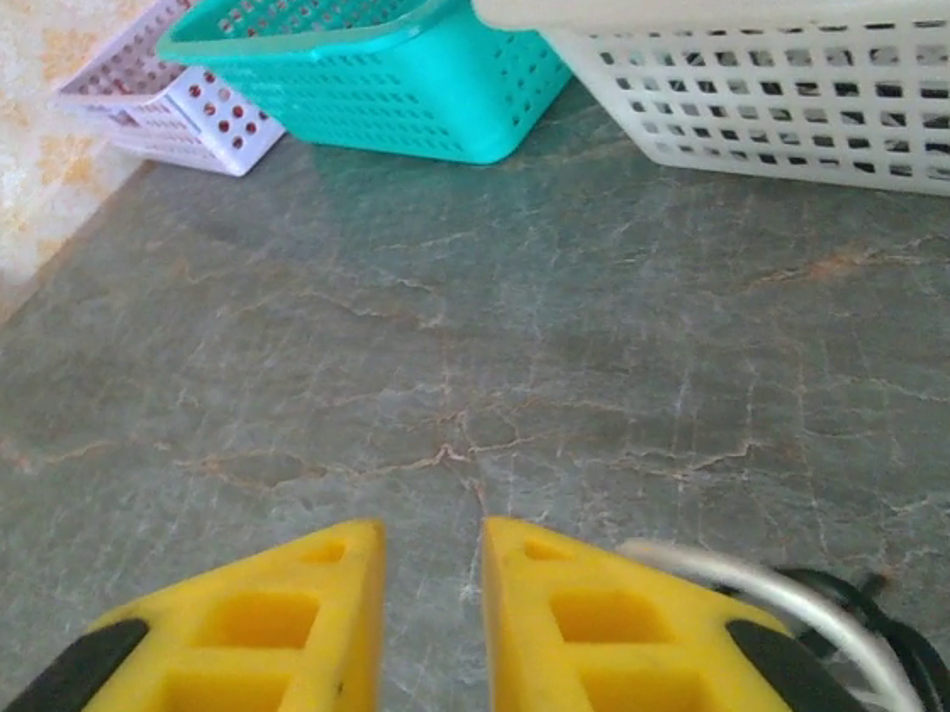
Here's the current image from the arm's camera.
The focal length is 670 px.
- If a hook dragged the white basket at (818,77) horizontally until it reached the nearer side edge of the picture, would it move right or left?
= right
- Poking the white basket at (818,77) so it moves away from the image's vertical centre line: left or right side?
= left
